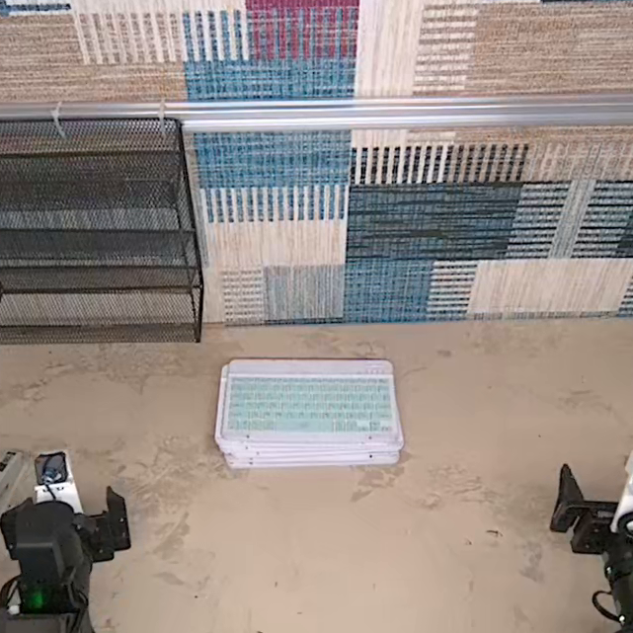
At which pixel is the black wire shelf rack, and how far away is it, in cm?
(44, 230), 112.0 cm
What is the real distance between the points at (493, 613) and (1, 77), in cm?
90.0
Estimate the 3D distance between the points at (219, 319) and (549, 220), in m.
0.544
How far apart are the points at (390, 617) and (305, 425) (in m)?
0.292
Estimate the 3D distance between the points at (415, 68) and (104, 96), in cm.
39.4
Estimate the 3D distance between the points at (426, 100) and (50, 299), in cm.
65.6
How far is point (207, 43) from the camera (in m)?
0.900
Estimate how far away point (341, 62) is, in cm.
92.7
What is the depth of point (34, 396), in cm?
115.0
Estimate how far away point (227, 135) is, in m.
1.011
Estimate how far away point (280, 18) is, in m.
0.880
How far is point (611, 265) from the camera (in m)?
1.194
